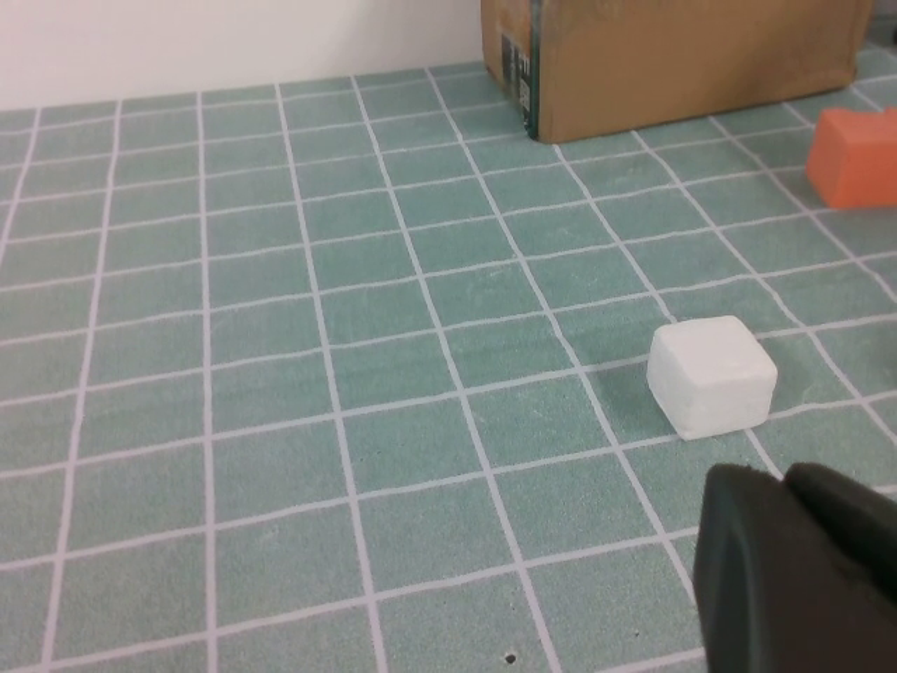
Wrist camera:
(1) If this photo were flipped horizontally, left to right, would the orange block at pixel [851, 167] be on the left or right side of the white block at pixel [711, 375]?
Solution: left
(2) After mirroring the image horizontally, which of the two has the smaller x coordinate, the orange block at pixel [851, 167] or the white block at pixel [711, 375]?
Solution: the orange block
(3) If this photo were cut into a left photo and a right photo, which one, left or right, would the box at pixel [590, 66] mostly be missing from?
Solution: left
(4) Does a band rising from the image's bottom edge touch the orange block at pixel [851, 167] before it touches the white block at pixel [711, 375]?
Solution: no
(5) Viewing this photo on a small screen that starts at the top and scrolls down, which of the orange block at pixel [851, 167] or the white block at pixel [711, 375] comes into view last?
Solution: the white block
